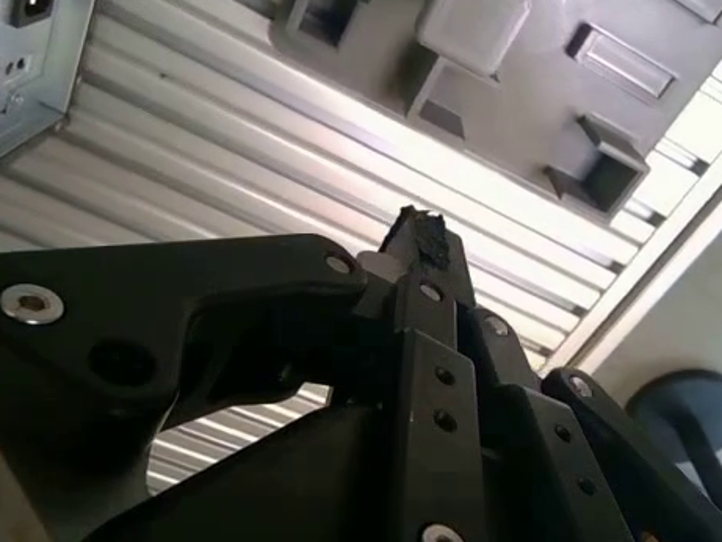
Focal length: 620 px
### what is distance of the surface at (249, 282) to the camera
About 9.3 centimeters

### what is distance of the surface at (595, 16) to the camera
About 30.4 centimeters

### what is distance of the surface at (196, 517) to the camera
About 6.3 centimeters

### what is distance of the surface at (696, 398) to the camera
About 145.5 centimeters

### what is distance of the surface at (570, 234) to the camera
About 38.2 centimeters

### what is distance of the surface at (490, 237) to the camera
About 38.6 centimeters

